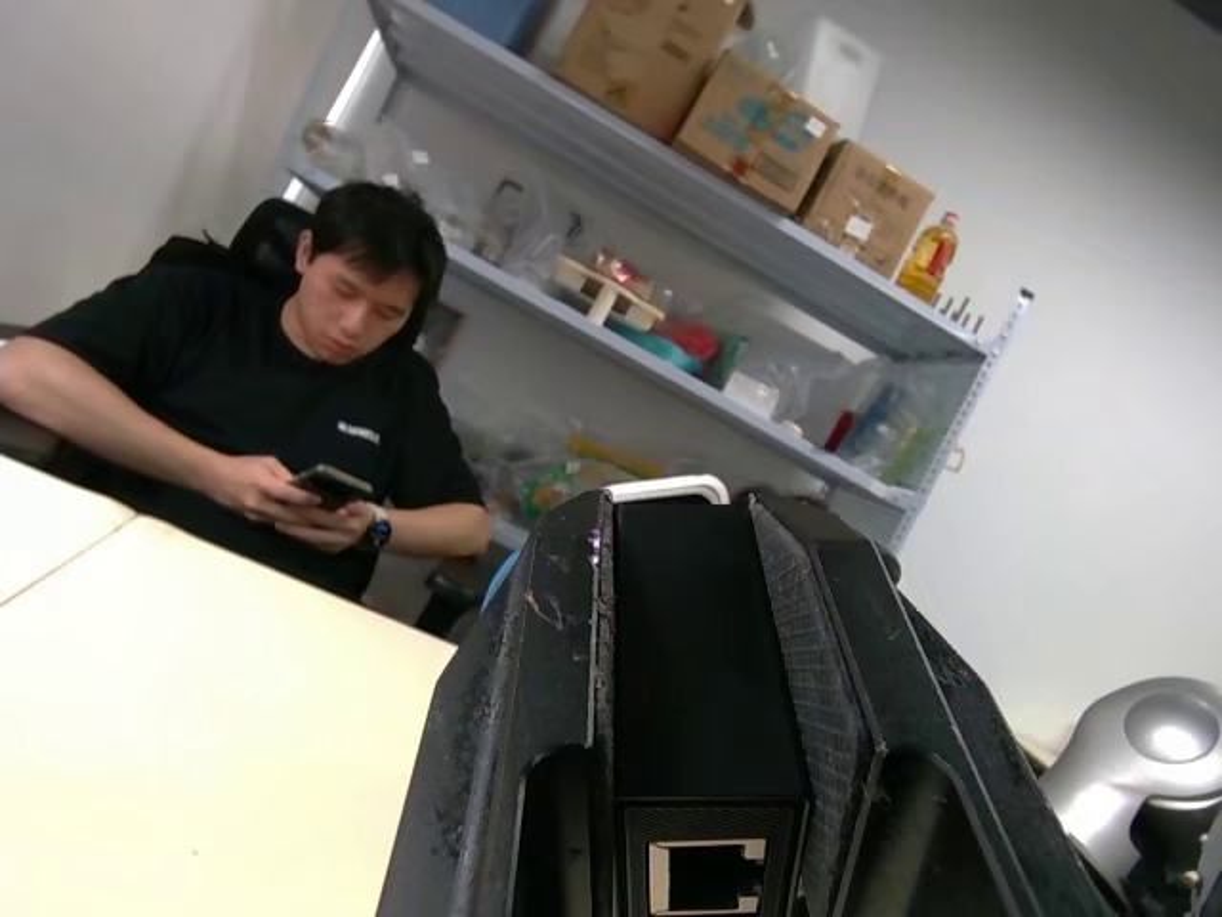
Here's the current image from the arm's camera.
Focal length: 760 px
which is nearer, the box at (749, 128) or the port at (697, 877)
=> The nearer one is the port.
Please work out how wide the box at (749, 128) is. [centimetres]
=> 25.8 centimetres, roughly.
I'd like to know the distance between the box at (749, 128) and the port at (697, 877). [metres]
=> Best guess: 1.510 metres.
